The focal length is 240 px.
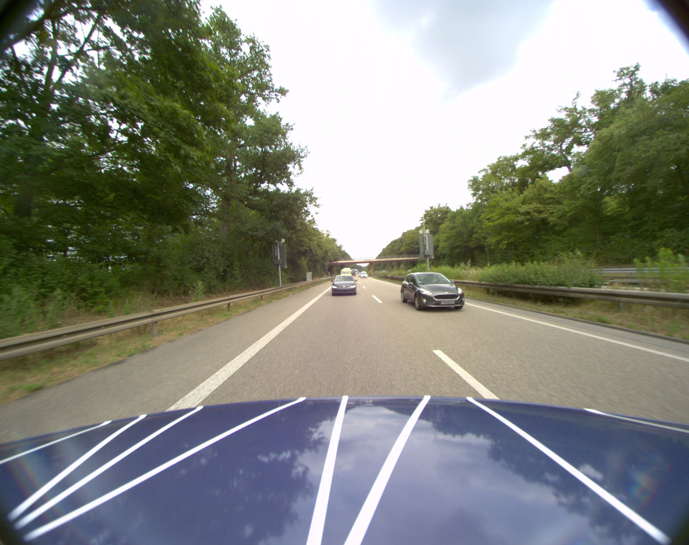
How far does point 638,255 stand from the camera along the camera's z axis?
67.0 feet

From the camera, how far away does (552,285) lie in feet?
25.7

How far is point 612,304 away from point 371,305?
7.80 m

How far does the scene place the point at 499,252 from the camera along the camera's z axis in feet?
128

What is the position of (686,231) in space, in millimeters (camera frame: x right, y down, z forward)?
(24903, -3204, 17669)

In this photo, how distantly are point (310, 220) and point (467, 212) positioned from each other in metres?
26.8

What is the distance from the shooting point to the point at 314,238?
36.4 meters

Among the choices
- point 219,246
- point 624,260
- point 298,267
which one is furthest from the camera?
point 298,267

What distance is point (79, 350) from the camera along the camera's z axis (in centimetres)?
529

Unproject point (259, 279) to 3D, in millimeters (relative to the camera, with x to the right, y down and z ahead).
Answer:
(-7972, 414, 22430)

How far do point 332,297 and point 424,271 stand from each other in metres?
13.1

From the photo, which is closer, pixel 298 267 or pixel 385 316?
pixel 385 316

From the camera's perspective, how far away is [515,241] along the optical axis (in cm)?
3365

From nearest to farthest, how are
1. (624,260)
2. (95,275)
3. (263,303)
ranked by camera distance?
(95,275) < (263,303) < (624,260)

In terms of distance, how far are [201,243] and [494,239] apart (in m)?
36.3

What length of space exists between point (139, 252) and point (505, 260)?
142 feet

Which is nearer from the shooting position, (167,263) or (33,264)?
(33,264)

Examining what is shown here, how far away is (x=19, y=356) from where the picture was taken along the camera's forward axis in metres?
3.74

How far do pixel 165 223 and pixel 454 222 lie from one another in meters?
52.0

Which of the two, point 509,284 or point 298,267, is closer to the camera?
point 509,284

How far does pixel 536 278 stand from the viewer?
8.80 m

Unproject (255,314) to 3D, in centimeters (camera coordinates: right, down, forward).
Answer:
(-386, 169, 1035)

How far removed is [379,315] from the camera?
353 inches
